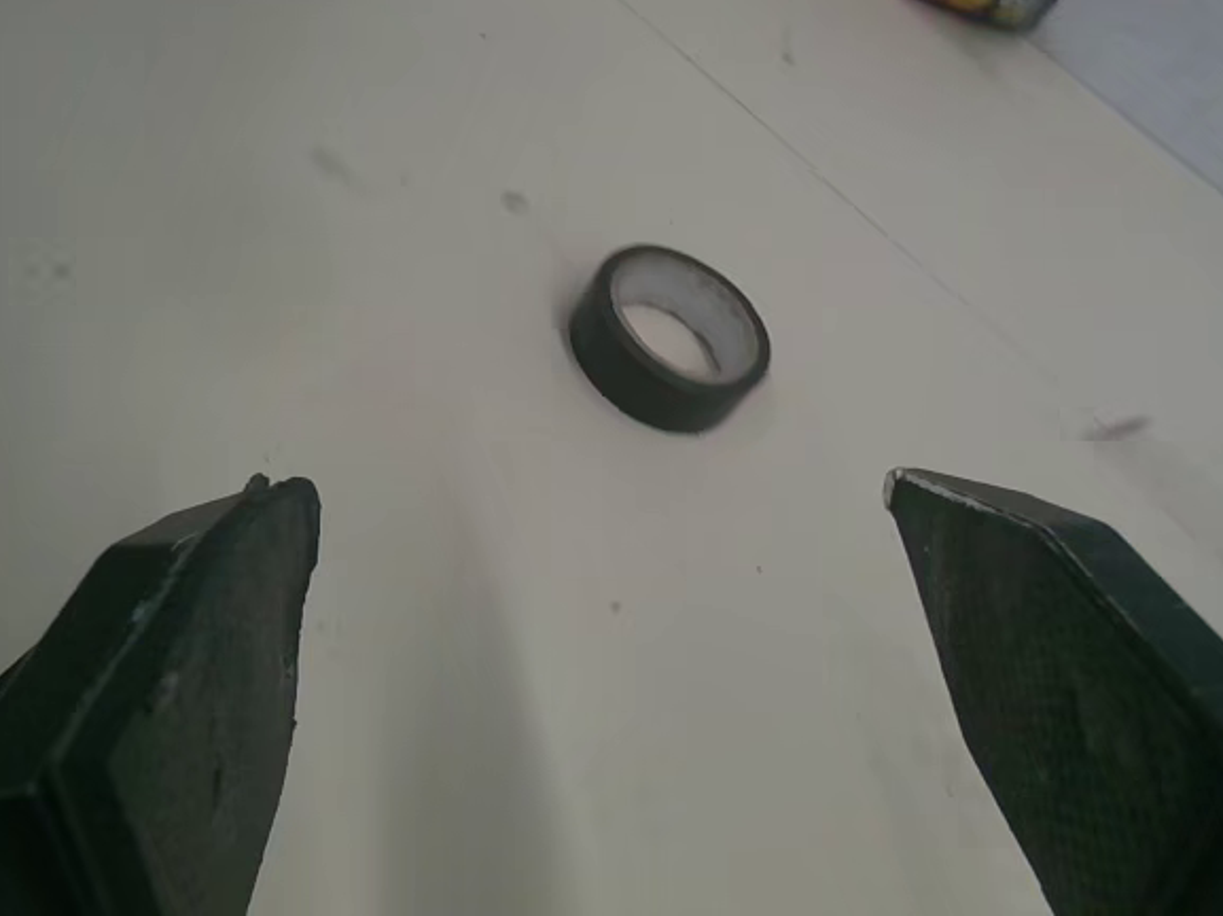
the tape roll width, estimated: 4.6 cm
the tape roll range from camera: 21.3 cm
